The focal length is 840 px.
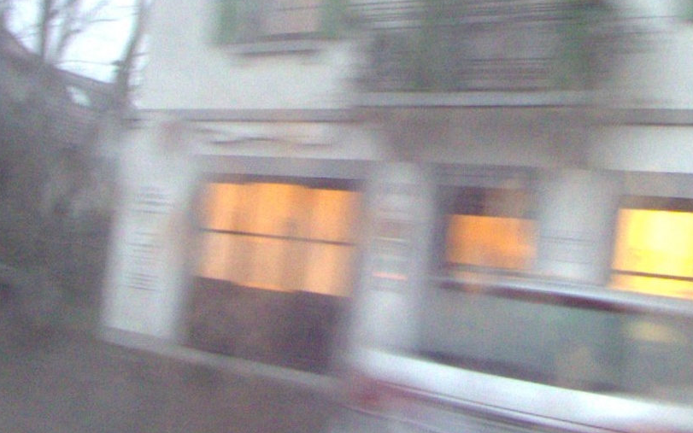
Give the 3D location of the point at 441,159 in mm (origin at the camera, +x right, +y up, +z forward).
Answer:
(1065, 609, 9415)

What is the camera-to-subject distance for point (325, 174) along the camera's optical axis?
33.6 feet

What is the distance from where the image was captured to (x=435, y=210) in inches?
369

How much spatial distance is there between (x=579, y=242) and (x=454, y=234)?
5.13 feet

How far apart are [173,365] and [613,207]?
563 centimetres

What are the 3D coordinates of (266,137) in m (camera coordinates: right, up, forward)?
(-1.01, 0.96, 10.89)

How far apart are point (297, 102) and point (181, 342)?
341cm

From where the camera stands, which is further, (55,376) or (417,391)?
(55,376)

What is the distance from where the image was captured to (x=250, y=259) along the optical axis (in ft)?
35.8

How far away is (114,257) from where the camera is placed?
12.1 meters

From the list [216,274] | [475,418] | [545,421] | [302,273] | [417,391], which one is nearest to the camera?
[545,421]

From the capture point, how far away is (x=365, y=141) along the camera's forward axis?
998 cm

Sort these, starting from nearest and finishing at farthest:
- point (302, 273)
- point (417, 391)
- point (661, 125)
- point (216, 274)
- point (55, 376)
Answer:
point (417, 391) → point (661, 125) → point (55, 376) → point (302, 273) → point (216, 274)

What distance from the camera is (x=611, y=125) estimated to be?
831 cm

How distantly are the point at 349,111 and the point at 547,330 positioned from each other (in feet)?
20.4

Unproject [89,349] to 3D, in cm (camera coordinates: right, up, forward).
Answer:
(-328, -165, 1086)

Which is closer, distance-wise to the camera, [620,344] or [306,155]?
[620,344]

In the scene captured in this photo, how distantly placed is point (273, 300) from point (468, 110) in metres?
3.56

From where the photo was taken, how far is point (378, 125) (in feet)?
30.4

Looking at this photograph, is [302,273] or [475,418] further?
[302,273]

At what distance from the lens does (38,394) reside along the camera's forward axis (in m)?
7.62

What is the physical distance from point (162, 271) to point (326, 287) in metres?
2.62

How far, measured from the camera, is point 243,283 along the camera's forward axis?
1085 cm
